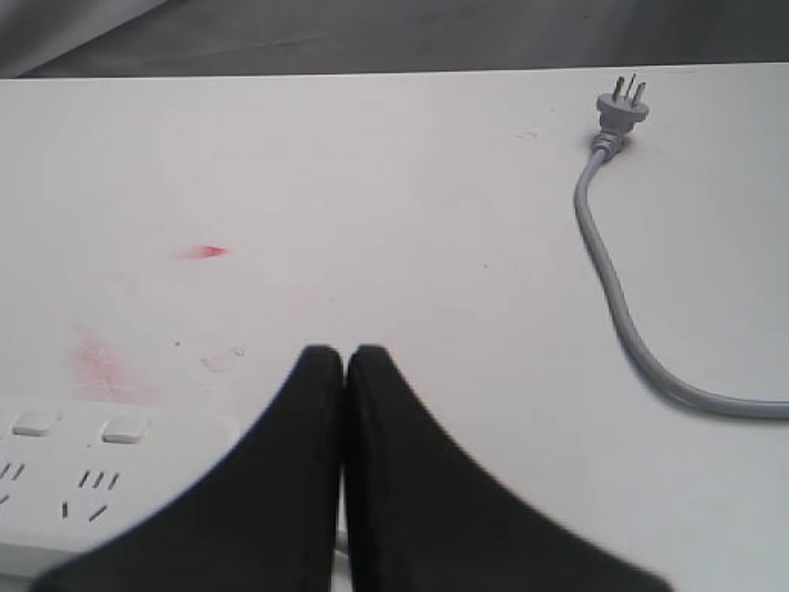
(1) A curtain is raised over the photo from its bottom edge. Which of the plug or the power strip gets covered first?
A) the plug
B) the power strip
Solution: B
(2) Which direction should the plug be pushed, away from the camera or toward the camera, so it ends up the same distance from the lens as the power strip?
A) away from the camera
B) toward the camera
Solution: B
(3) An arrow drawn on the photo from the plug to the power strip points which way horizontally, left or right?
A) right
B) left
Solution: B
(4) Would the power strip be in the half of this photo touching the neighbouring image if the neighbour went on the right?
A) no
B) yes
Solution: A
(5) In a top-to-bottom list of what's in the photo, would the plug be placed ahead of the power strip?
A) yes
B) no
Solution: A
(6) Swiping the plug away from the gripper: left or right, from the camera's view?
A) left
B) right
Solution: B
